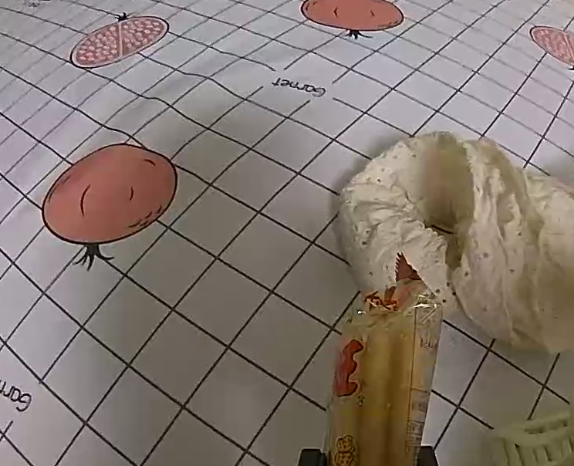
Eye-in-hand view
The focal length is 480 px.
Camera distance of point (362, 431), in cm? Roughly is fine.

10 cm.

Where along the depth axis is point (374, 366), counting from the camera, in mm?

104 mm.

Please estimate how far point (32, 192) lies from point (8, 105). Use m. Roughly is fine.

0.10 m.

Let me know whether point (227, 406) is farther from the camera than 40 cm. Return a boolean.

False

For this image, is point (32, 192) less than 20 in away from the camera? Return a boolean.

True

